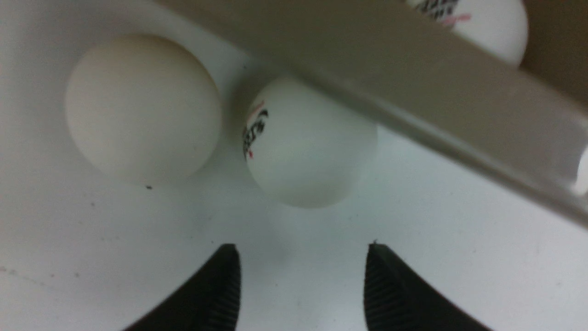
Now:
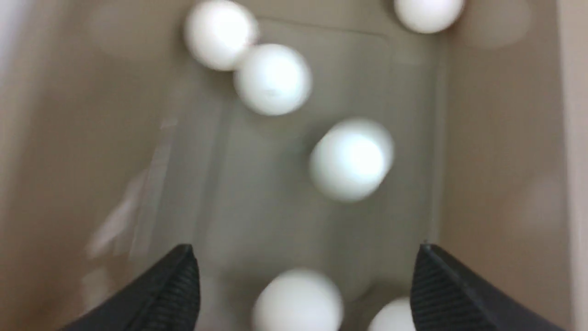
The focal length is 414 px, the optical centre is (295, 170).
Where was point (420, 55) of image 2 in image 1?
out of view
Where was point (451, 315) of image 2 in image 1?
on the gripper
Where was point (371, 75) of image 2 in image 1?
out of view
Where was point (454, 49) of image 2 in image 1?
out of view
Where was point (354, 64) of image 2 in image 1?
out of view
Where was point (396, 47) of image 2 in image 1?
out of view
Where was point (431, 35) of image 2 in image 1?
out of view
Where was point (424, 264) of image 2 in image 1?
on the gripper
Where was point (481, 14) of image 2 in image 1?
out of view
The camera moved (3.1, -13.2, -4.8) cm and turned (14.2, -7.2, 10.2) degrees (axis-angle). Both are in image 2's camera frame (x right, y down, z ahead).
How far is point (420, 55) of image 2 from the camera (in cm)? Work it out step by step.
Match in image 1: out of view, so can't triangulate
Estimated depth ≈ 27.3 cm
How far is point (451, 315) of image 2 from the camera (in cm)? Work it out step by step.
Match in image 1: it moves with the camera, so can't triangulate
Estimated depth ≈ 9.2 cm
